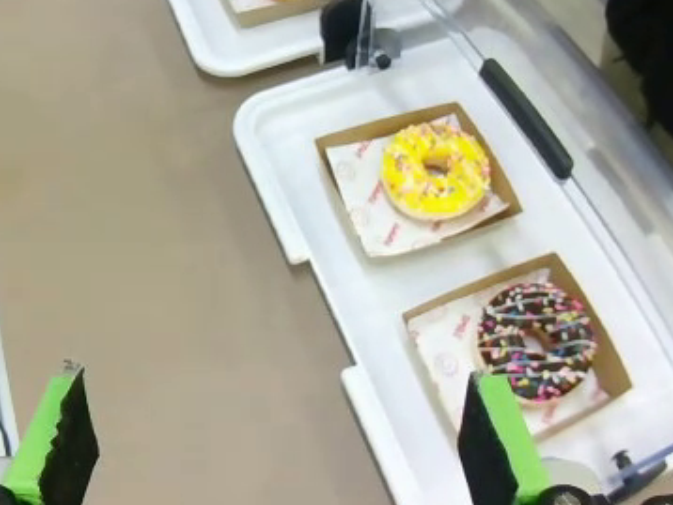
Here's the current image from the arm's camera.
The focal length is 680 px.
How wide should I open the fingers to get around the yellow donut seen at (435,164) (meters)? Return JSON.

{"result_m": 0.092}

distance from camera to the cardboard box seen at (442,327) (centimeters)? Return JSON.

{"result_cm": 50.3}

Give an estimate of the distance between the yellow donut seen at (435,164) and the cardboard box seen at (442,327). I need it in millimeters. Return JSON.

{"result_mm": 150}

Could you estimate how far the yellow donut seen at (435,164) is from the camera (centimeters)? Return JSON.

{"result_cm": 57.8}

